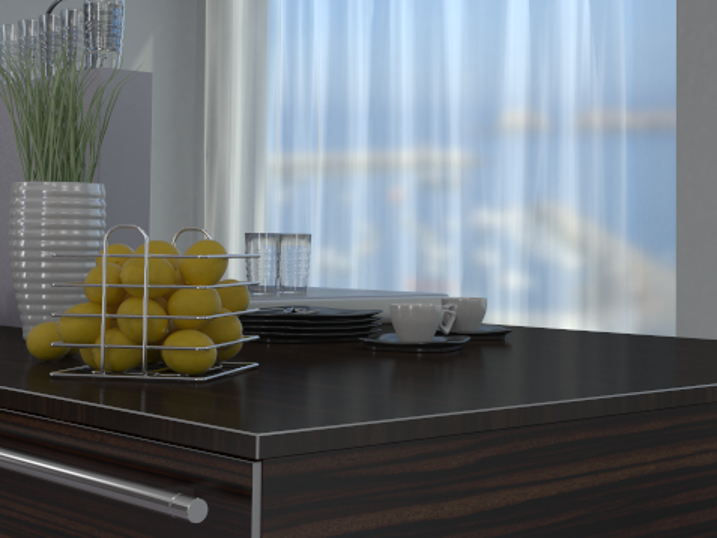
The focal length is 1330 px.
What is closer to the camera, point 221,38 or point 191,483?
point 191,483

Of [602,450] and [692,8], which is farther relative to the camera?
[692,8]

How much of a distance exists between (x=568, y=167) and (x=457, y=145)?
1.92 feet

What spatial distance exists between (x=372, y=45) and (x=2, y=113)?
3.77 metres

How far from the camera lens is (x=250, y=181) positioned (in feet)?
22.5

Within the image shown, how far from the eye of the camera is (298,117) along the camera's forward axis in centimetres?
659

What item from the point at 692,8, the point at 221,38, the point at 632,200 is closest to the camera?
the point at 692,8

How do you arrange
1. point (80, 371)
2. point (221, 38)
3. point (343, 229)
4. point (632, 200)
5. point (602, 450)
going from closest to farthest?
1. point (602, 450)
2. point (80, 371)
3. point (632, 200)
4. point (343, 229)
5. point (221, 38)

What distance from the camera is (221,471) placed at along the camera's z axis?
1.14 metres

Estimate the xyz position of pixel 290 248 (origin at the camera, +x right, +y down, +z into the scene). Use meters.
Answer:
(-0.13, -0.04, 2.65)

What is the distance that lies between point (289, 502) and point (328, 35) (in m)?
5.40

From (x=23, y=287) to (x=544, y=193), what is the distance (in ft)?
11.7

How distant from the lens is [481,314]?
7.33 ft

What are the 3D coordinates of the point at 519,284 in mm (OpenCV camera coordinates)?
(657, 63, 5429)

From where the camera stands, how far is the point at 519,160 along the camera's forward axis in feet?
17.9

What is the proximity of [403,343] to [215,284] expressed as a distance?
0.38m

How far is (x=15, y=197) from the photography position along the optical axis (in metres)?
2.08

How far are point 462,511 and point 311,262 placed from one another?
17.5 feet

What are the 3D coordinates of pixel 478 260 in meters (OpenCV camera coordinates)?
(0.51, -0.04, 5.64)

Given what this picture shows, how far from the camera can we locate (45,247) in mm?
2051

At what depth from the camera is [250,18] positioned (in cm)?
686

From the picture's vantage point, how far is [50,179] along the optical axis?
2.07 m

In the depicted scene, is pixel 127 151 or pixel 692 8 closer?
pixel 127 151
